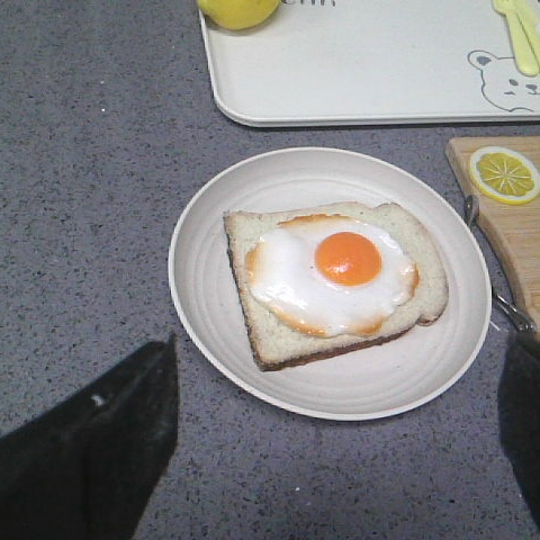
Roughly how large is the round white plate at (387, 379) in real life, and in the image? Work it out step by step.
Real size ≈ 19.3 cm
Opposite edges: (175, 232), (483, 335)
Apparent size = √((483 - 175)² + (335 - 232)²) = 325 px
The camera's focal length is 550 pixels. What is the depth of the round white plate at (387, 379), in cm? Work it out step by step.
Distance = focal length · real size / apparent size = 550 · 19.3 / 325 = 32.7 cm
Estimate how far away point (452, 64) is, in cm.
53.5
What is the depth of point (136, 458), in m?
0.087
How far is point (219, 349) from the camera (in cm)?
30.5
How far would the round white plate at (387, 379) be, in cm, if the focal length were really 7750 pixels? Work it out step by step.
Distance = focal length · real size / apparent size = 7750 · 19.3 / 325 = 460.2 cm
